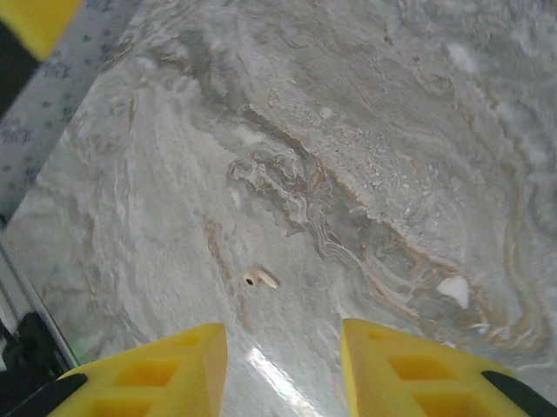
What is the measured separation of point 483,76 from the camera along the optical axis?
25.5 centimetres

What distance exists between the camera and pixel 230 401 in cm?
28.5

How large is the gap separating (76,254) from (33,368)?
0.127 metres

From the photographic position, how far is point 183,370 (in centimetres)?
6.6

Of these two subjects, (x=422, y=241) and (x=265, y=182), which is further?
(x=265, y=182)

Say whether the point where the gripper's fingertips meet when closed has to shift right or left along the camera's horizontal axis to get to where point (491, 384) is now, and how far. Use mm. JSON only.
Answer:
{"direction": "right", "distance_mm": 36}

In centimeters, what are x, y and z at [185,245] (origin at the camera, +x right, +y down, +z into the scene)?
(-9.5, 3.8, 34.3)

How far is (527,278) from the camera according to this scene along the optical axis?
0.216 meters

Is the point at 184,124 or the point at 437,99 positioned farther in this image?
the point at 184,124

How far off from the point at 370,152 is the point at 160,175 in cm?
23.1

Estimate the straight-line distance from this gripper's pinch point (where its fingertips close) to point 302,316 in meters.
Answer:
0.189

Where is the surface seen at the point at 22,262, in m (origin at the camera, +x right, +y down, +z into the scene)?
(-0.355, 0.075, 0.462)

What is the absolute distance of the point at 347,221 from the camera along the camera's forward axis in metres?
0.276

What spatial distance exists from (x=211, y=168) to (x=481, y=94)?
0.246 meters

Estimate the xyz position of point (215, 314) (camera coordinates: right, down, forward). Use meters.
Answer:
(-0.059, 0.097, 0.310)

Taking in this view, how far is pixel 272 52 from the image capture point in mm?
349

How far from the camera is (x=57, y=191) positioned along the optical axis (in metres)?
0.461

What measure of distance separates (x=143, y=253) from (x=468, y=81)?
13.56 inches

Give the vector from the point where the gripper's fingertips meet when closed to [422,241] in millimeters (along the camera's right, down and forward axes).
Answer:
(103, -12, 154)

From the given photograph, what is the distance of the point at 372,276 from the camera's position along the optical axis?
0.258 m

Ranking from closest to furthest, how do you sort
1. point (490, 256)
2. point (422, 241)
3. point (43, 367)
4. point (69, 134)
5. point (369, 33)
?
point (490, 256) → point (422, 241) → point (369, 33) → point (43, 367) → point (69, 134)

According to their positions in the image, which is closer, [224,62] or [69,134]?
[224,62]

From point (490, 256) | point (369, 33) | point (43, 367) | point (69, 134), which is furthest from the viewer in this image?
point (69, 134)

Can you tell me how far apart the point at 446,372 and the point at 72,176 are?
1.650 ft

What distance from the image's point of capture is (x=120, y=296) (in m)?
0.367

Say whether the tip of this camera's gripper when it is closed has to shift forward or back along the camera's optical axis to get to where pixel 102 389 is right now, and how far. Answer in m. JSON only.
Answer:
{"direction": "back", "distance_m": 0.034}

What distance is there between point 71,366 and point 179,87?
13.39 inches
